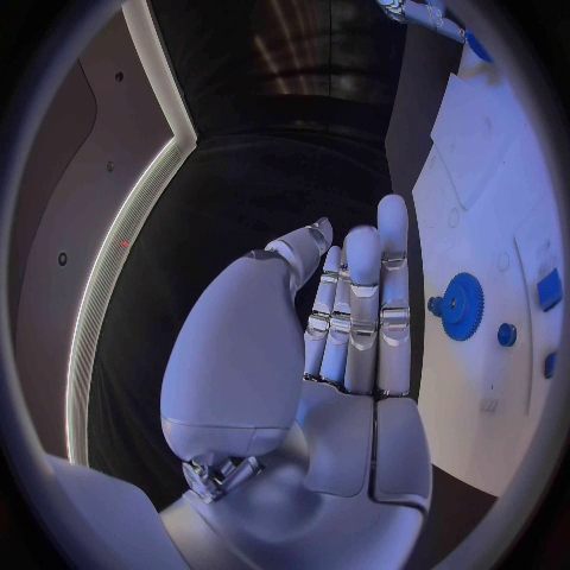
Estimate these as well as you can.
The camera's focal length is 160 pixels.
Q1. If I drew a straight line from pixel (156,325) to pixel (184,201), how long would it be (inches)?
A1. Roughly 26.3in.

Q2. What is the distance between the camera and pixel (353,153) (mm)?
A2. Roughly 793mm.

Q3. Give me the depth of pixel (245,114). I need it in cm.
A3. Roughly 92.3cm.

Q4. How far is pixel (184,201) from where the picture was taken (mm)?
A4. Roughly 909mm.

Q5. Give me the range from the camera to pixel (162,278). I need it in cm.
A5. Roughly 75.6cm.

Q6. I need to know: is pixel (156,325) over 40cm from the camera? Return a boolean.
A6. True

